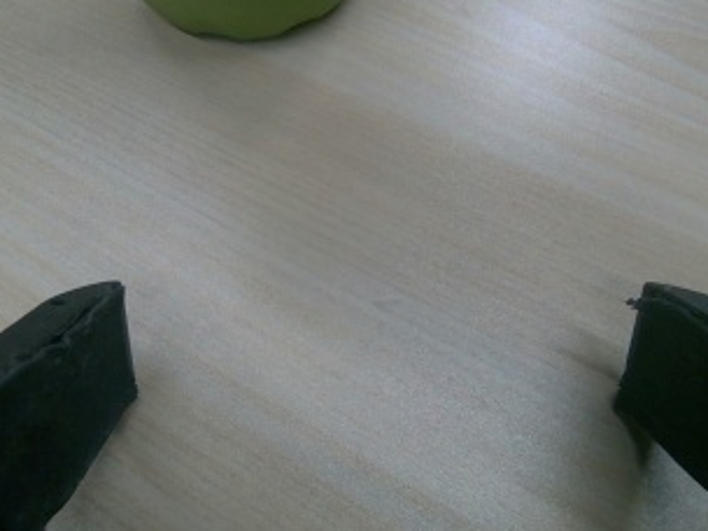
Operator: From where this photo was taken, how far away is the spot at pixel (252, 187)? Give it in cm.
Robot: 11.8
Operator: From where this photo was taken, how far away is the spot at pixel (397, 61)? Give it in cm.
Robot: 13.9
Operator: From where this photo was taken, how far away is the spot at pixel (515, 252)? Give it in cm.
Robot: 11.4
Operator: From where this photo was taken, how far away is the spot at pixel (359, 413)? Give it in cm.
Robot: 9.7
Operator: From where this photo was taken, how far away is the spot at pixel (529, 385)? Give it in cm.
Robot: 10.1
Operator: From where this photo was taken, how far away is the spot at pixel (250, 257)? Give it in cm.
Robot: 11.0
